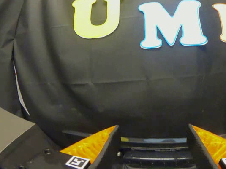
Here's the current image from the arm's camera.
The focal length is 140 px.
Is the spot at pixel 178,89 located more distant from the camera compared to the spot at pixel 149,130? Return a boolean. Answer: false
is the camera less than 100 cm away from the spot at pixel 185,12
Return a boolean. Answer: true
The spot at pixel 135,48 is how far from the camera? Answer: 69.1 cm
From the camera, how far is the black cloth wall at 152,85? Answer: 69.2 cm
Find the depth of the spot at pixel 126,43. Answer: 70.1 cm
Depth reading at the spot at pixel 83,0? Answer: 71.5 cm
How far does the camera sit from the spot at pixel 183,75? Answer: 63.2 cm
